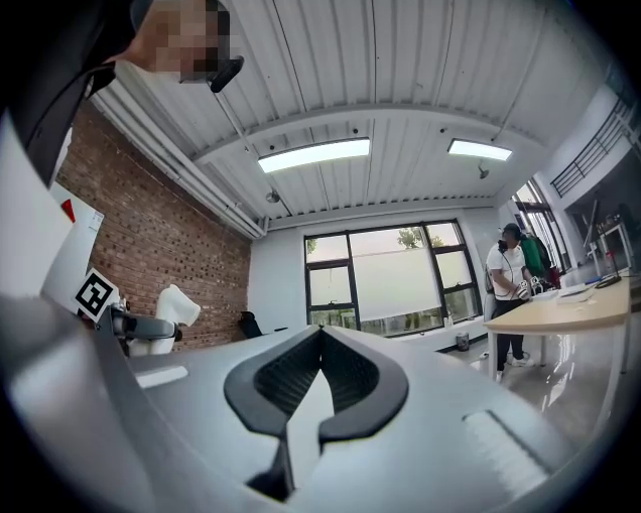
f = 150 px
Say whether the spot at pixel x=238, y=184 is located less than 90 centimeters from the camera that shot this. nope
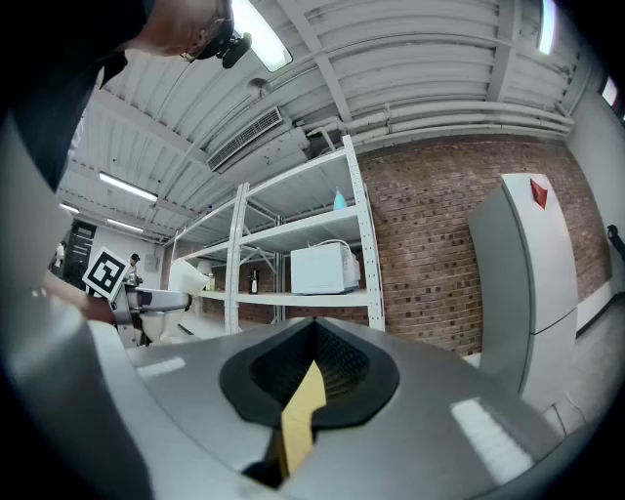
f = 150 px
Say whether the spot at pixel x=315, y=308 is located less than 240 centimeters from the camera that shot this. yep
